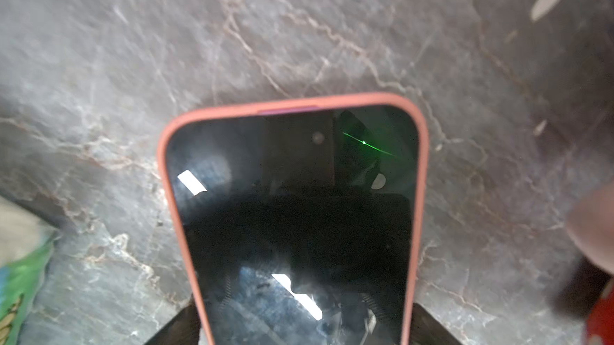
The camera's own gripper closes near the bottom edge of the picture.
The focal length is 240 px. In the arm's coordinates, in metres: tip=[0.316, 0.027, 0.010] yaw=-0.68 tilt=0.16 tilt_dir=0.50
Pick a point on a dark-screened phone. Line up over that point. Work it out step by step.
Dark-screened phone: at (292, 225)
Going straight down, the gripper lands at: (301, 322)
Offset right in the image ≈ -0.003 m
Offset up in the image ≈ 0.045 m
Image right, in the arm's axes = (cos(yaw), sin(yaw)) = (cos(-0.68), sin(-0.68)) = (0.778, -0.629)
Image up, in the arm's axes = (-sin(yaw), cos(yaw)) = (0.629, 0.778)
Move = offset right · image right + offset up · image up = -0.003 · (0.778, -0.629) + 0.045 · (0.629, 0.778) = (0.026, 0.037) m
Goal = tip + move = (0.316, 0.027) + (0.026, 0.037) = (0.342, 0.064) m
Distance to move = √(0.026² + 0.037²) = 0.045 m
Already lined up (within 0.02 m)? 0.045 ≥ 0.02, so no
